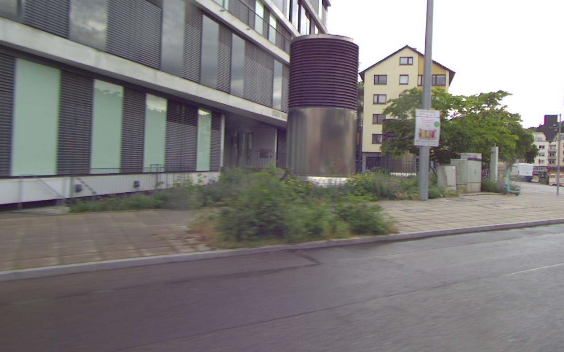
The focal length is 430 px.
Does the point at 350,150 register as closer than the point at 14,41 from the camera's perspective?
No

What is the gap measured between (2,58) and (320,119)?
9.01 meters

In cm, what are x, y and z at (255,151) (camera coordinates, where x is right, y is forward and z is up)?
(-191, 3160, 172)

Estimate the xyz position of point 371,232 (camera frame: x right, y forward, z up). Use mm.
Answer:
(1702, 8164, -1032)

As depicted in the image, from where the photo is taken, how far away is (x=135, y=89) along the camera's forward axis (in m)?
15.6

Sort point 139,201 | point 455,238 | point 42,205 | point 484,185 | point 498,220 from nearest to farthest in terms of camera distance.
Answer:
point 455,238 < point 498,220 < point 139,201 < point 42,205 < point 484,185

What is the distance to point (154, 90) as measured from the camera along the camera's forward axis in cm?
1667

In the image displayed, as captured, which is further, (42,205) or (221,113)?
(221,113)

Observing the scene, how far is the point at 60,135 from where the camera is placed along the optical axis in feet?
40.9

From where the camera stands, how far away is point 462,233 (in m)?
8.53

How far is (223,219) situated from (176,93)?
11.2m

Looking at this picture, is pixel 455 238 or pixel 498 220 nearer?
pixel 455 238

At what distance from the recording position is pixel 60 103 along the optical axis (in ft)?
40.9

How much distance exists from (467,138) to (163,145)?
47.0 feet

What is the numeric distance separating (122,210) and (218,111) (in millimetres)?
12575

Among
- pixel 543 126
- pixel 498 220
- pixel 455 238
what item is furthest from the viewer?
pixel 543 126

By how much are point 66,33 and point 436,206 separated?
11.2 m

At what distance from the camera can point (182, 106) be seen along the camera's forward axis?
19.1m

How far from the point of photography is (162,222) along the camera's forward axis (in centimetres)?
874

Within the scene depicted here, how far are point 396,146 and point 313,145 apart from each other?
42.4 ft

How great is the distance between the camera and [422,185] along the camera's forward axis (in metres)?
14.5

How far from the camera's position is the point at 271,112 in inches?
1001

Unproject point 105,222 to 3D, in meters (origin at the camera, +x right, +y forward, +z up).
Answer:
(-3.38, 8.58, -0.85)
